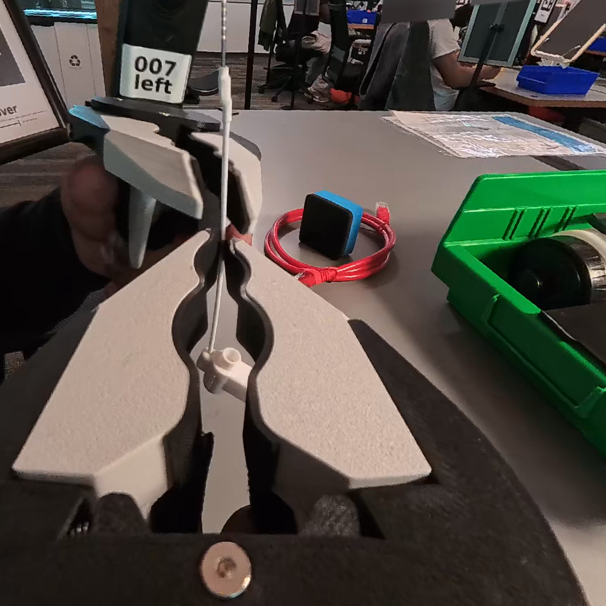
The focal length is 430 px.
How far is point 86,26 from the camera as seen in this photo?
10.025ft

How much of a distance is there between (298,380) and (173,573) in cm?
4.0

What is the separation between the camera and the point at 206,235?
122 millimetres

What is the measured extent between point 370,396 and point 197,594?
4.4 centimetres

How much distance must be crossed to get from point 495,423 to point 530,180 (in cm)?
17.5

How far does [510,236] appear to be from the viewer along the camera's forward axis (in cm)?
36.0

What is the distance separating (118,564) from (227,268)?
8.7 cm

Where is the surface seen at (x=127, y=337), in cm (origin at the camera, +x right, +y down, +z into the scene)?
(-3.8, 0.7, 8.5)

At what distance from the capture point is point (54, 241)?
26.0 cm

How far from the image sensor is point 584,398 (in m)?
0.260

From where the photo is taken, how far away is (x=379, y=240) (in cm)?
44.3

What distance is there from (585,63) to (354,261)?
522.8cm

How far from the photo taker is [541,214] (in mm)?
356

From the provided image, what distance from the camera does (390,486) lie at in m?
0.070

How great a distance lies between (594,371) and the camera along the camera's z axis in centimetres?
25.3

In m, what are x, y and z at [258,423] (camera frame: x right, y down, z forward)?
(-0.009, 0.020, 0.074)

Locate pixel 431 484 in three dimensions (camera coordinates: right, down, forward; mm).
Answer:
(18, 27, 72)
